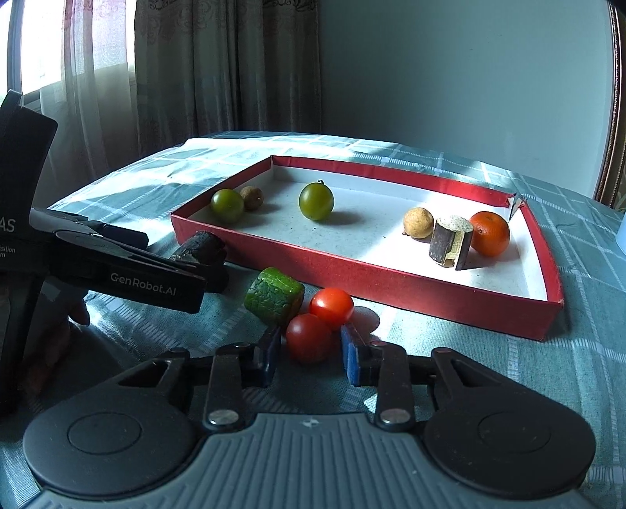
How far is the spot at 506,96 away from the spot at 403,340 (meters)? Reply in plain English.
roughly 1.028 m
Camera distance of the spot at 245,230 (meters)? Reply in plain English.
0.271 m from the camera.
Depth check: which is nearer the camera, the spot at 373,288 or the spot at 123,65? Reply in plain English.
The spot at 373,288, by the look of it.
